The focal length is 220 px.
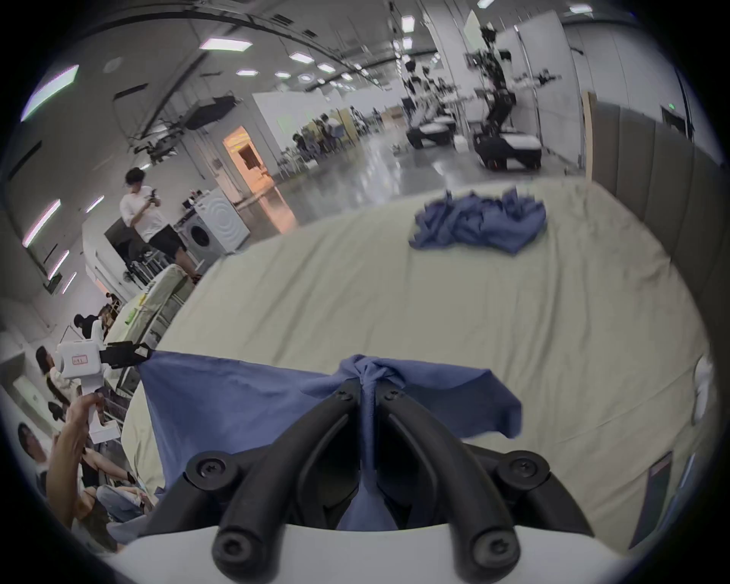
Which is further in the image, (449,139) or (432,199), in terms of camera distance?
(449,139)

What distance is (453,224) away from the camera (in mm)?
478

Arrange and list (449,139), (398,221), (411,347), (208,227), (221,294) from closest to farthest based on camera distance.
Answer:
1. (411,347)
2. (398,221)
3. (221,294)
4. (208,227)
5. (449,139)

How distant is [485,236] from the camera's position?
1.417 feet

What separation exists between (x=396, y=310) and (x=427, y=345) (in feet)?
0.326

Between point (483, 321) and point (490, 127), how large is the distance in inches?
89.86

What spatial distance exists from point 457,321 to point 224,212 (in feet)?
9.983

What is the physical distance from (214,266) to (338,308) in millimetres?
1027

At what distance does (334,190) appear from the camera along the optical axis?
282.0 cm

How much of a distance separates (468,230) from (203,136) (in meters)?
8.865

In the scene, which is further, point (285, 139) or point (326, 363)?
point (285, 139)

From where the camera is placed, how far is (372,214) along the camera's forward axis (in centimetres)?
74.0

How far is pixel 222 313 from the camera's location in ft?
2.138

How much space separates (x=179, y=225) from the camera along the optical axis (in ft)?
6.908

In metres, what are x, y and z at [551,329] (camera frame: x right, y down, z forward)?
(0.306, 0.061, 0.266)

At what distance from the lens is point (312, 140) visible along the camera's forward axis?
5.198 meters

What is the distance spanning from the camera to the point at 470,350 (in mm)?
308

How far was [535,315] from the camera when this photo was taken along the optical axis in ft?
0.971

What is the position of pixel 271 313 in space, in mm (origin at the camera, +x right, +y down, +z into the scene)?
(-250, 57, 545)

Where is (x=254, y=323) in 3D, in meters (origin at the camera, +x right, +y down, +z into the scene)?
(-0.301, 0.085, 0.540)

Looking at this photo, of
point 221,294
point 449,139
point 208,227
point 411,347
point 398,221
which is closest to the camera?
point 411,347

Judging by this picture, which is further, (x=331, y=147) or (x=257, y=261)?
(x=331, y=147)

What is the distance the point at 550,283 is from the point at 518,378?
8.13 inches
